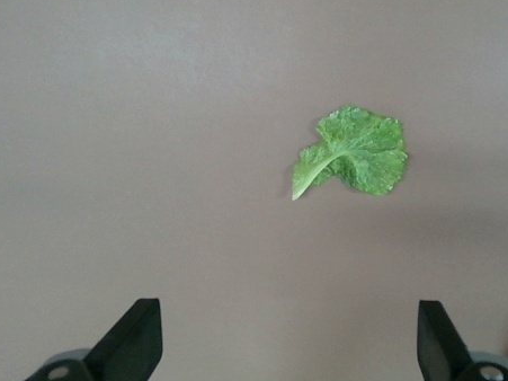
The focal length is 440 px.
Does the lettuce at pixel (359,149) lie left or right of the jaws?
Right.
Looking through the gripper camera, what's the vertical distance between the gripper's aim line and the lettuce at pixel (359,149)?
4.0 centimetres up.
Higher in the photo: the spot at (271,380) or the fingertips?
The fingertips.
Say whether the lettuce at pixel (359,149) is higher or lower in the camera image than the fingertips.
Higher.
